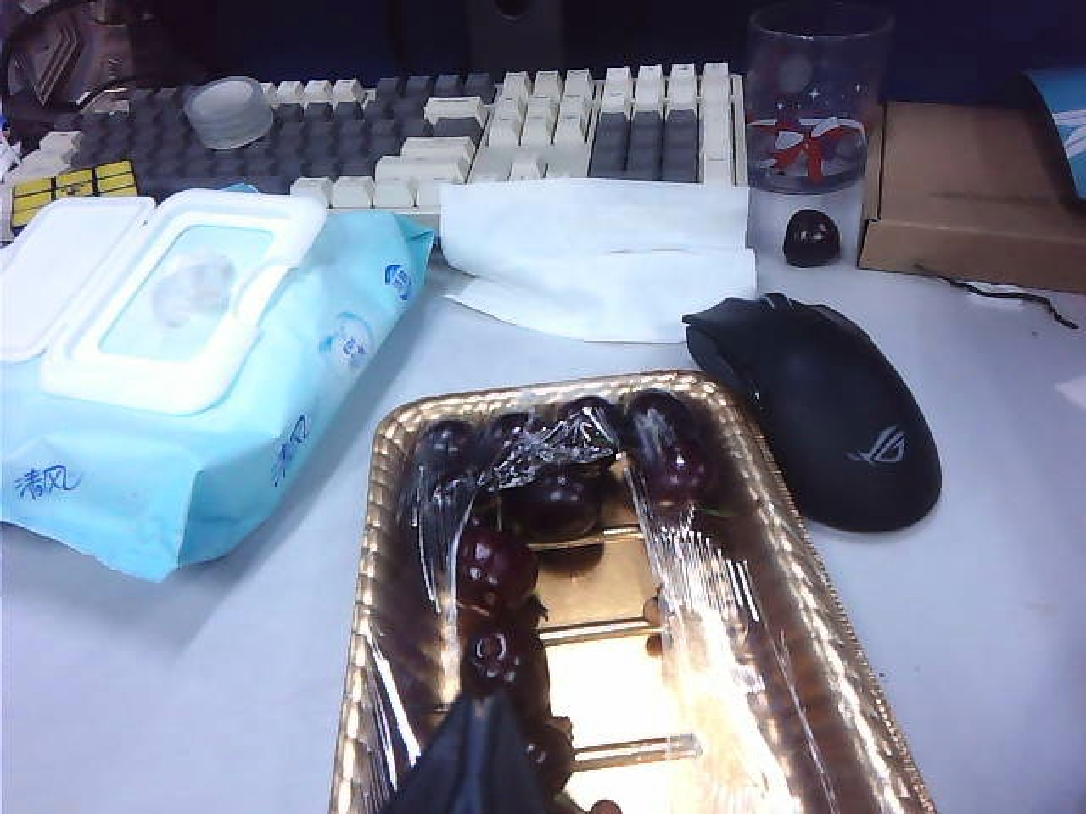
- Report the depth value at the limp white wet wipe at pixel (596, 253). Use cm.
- 38.3 cm
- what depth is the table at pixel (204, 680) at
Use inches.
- 9.5 in
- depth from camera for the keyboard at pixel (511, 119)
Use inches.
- 17.8 in
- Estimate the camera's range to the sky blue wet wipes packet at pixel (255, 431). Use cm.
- 27.1 cm
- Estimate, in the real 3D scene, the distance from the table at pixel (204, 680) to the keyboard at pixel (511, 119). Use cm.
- 34.0 cm
